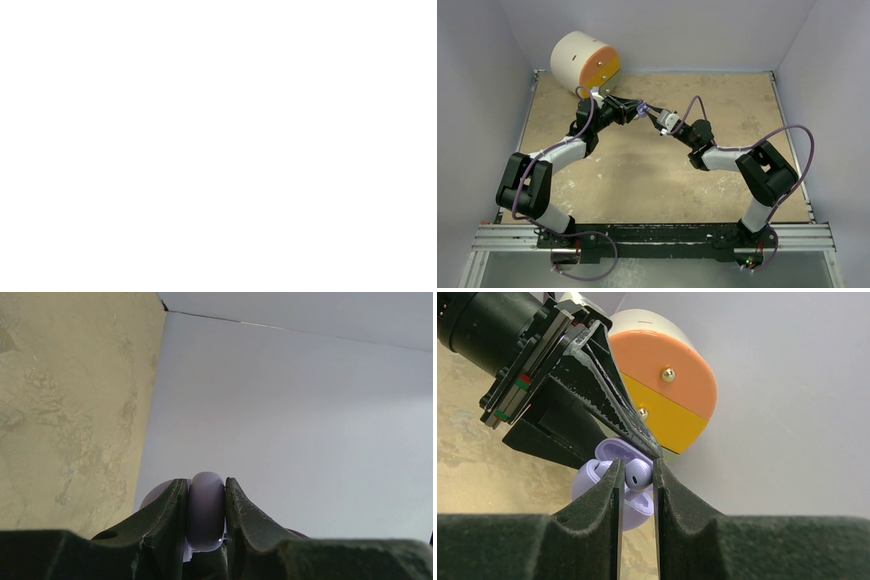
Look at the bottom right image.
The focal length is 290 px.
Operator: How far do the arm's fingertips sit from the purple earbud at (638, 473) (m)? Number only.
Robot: 0.005
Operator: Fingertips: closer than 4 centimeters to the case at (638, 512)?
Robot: Yep.
